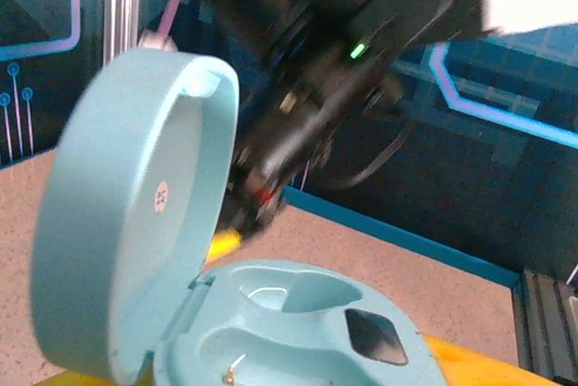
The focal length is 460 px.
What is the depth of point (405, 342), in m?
0.068
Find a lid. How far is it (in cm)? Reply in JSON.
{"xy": [133, 198], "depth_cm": 4.5}
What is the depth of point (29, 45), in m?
0.625
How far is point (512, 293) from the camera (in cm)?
63.3
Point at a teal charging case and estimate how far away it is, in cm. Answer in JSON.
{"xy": [289, 368], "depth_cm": 6.1}
